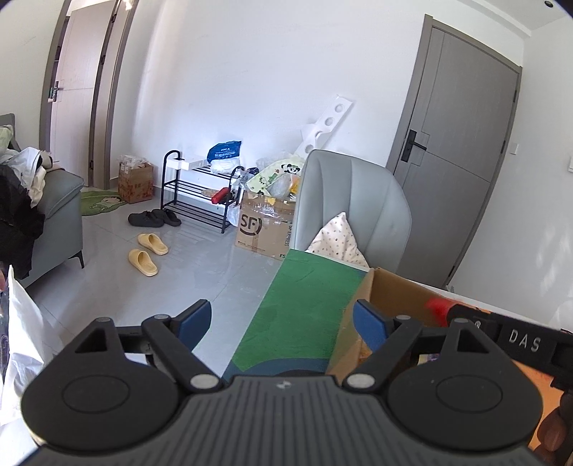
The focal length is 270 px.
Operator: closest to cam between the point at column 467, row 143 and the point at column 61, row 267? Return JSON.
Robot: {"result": "point at column 61, row 267"}
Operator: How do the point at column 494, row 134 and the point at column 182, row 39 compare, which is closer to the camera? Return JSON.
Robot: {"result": "point at column 494, row 134"}
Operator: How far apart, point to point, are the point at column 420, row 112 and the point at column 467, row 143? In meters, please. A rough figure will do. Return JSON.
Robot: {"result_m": 0.4}
